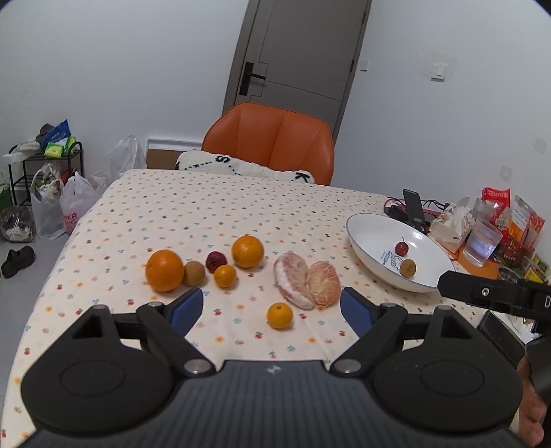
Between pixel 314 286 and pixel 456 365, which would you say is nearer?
pixel 456 365

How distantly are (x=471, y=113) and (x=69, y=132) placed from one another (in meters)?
2.36

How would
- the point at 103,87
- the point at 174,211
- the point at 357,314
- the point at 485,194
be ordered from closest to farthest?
the point at 357,314
the point at 174,211
the point at 485,194
the point at 103,87

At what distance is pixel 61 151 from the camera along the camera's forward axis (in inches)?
46.41

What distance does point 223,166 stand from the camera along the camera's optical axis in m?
0.81

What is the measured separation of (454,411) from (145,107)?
6.059ft

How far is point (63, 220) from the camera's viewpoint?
113.5cm

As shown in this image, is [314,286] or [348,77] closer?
[314,286]

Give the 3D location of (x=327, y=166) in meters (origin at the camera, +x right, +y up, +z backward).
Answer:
(0.179, 0.213, -0.821)

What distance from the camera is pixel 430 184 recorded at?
41.85 inches

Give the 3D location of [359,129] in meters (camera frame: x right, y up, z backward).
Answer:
(0.587, 0.691, -1.600)

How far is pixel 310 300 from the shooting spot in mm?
266

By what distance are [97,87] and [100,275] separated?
1718mm

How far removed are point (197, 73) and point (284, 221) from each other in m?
1.48

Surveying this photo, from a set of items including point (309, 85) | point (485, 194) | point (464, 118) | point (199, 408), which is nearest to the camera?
point (199, 408)

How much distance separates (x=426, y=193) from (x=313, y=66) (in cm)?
117.3

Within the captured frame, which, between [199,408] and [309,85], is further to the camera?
[309,85]

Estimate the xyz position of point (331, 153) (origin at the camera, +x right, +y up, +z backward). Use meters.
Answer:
(0.195, 0.261, -0.829)

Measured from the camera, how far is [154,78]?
1321 millimetres

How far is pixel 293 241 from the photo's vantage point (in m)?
0.39

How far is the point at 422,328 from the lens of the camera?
0.08 meters

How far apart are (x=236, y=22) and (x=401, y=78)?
43.29 inches

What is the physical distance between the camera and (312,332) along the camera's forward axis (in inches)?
9.56
